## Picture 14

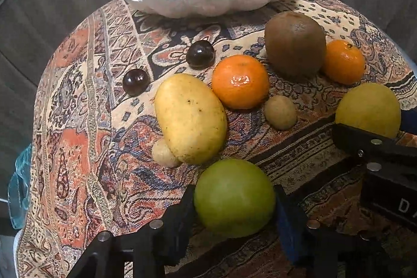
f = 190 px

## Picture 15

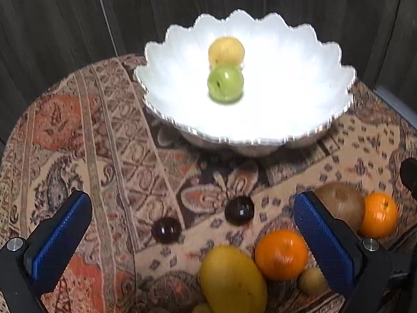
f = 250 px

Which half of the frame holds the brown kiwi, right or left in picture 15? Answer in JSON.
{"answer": "right"}
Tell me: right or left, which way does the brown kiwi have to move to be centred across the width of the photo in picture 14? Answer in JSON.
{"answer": "left"}
